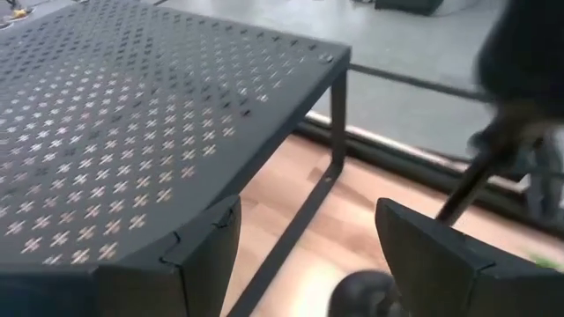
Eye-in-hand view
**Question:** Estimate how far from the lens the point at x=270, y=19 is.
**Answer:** Depth: 2460 mm.

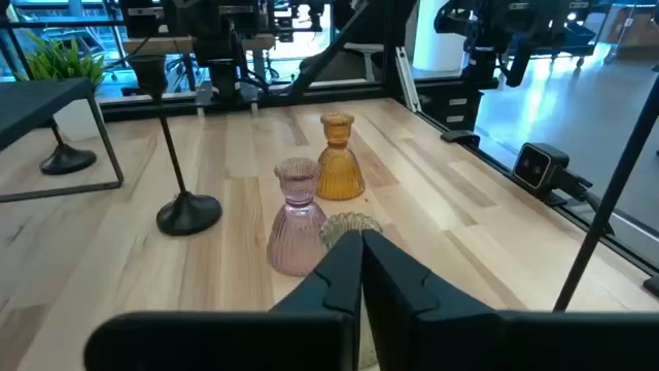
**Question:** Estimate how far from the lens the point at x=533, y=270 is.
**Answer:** Depth: 309 mm.

